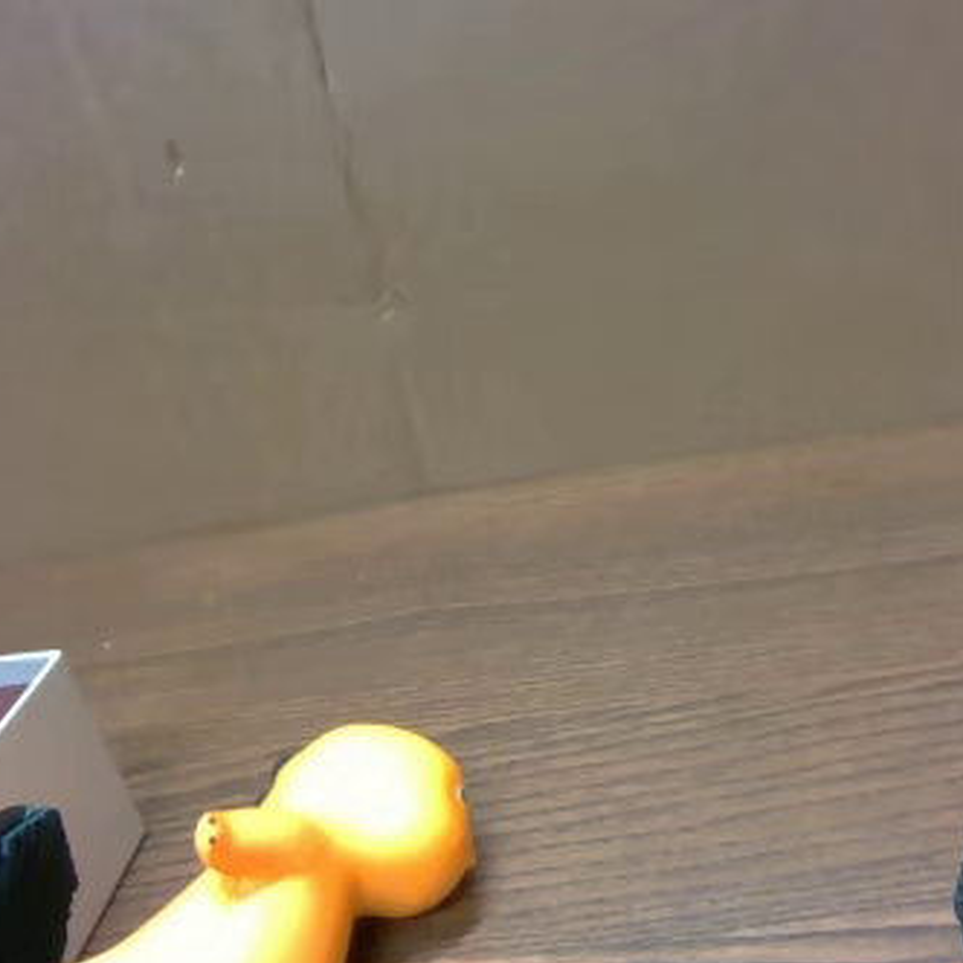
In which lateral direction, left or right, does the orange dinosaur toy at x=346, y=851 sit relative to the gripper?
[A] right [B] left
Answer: [B]
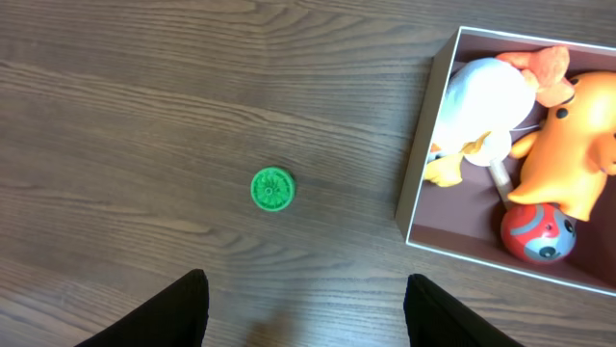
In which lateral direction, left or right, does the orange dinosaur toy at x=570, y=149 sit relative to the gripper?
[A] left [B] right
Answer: [B]
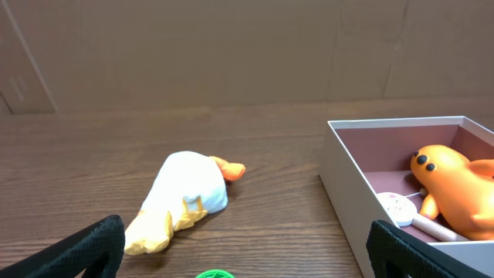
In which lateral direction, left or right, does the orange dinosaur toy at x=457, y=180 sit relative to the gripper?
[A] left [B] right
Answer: [B]
